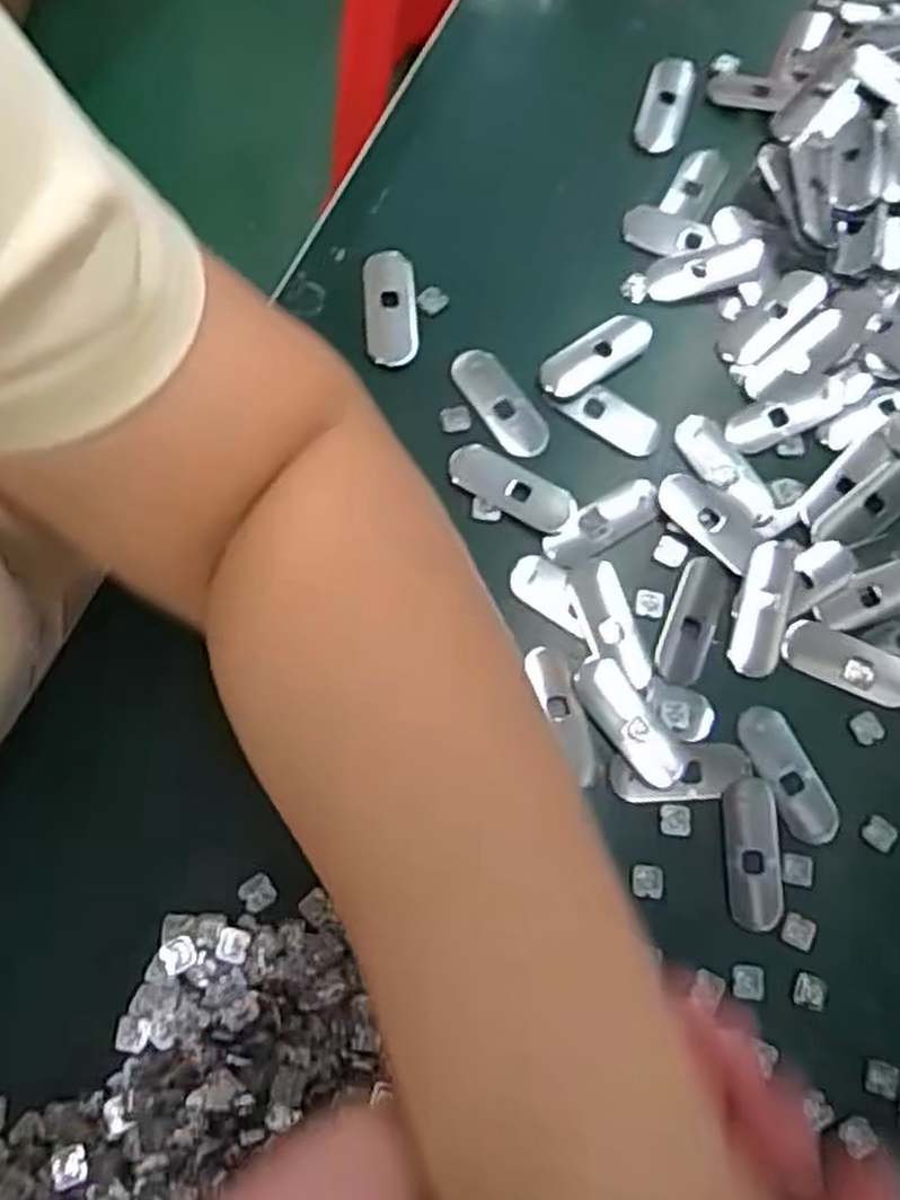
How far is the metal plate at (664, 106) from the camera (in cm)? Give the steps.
Endpoints: (679, 58), (649, 155)
Real size: about 4.5 cm
Apparent size = sqrt((679 - 649)^2 + (155 - 58)^2) = 102 px
Focal length: about 900 px
Distance from the camera = focal length * real size / apparent size = 900 * 4.5 / 102 = 39.7 cm
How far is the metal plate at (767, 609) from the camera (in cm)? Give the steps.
Endpoints: (778, 540), (748, 678)
Real size: about 5.2 cm
Apparent size = sqrt((778 - 748)^2 + (678 - 540)^2) = 141 px
Distance from the camera = focal length * real size / apparent size = 900 * 5.2 / 141 = 33.2 cm
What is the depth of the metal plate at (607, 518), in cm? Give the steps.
Endpoints: (545, 557), (656, 488)
Real size: about 4.9 cm
Apparent size = sqrt((656 - 545)^2 + (557 - 488)^2) = 131 px
Distance from the camera = focal length * real size / apparent size = 900 * 4.9 / 131 = 33.7 cm
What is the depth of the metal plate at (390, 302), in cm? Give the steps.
Endpoints: (386, 250), (395, 369)
Real size: about 4.8 cm
Apparent size = sqrt((395 - 386)^2 + (369 - 250)^2) = 119 px
Distance from the camera = focal length * real size / apparent size = 900 * 4.8 / 119 = 36.3 cm
